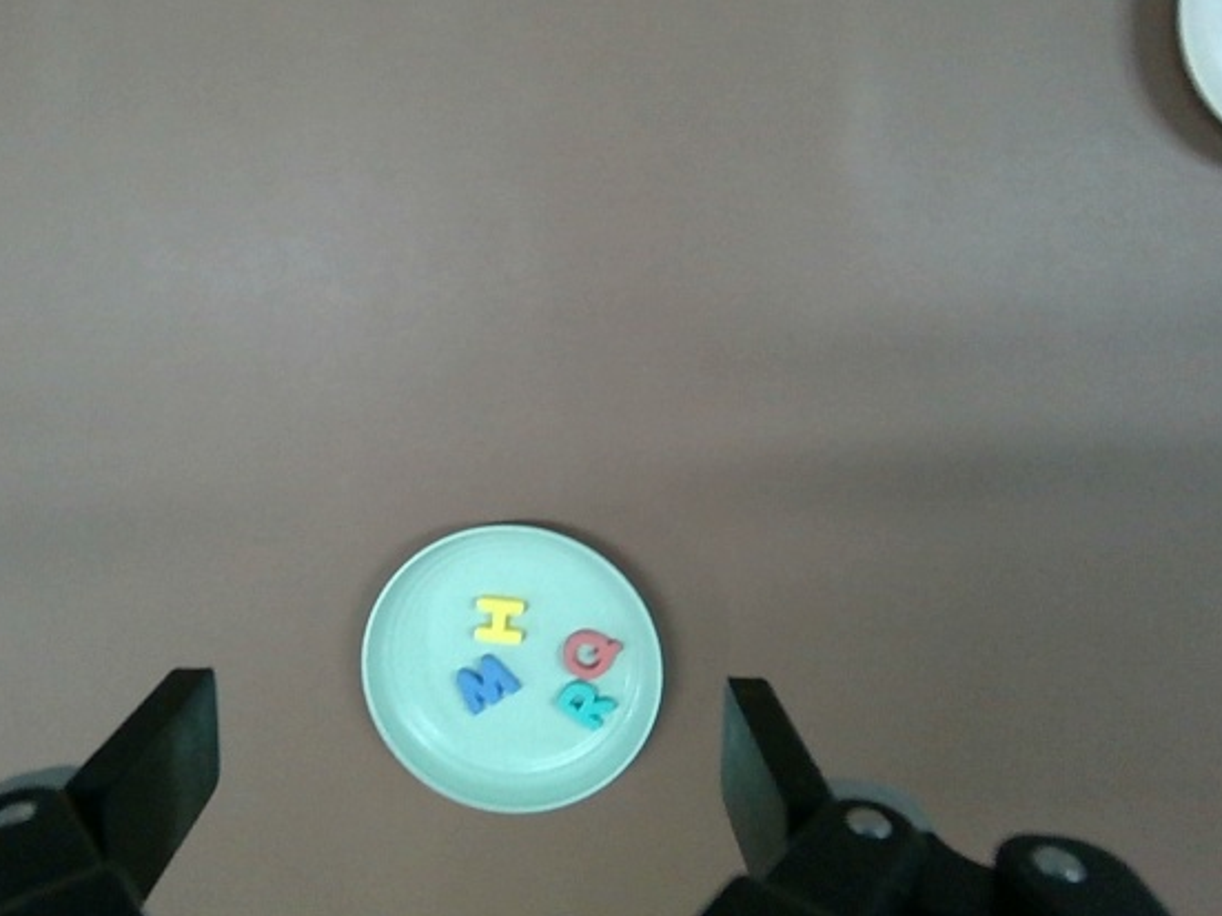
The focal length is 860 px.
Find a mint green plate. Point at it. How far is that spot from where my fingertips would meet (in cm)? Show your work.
Where the fingertips would meet: pixel (471, 720), depth ≈ 16.4 cm
Mint green plate: pixel (542, 573), depth ≈ 57.8 cm
Ahead = object depth - fingertip depth = 57.8 - 16.4 = 41.4 cm
Right of the fingertips ≈ 2.1 cm
Down from the fingertips ≈ 5.7 cm
Straight-line distance = sqrt(ahead^2 + right^2 + down^2) = sqrt(41.4^2 + 2.1^2 + 5.7^2) = 41.8 cm
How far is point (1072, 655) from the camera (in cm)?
56.4
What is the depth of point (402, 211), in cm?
56.4
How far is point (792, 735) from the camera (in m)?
0.129
